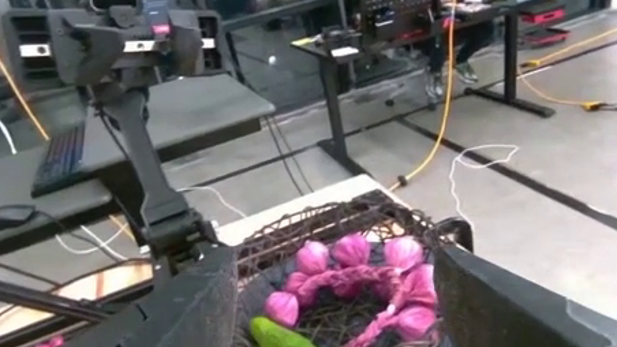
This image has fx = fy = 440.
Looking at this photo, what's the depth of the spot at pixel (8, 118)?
10.7 feet

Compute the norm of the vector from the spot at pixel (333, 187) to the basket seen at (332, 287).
1.2 feet

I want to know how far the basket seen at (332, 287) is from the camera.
2.0 feet

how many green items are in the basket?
there's one green item in it.

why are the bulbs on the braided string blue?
they're not blue, they're pink.

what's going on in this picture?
a gripper is held over a dark woven basket with pink bulbs on a braided string and something green in it, in a room with desks, a keyboard and cables on the floor.

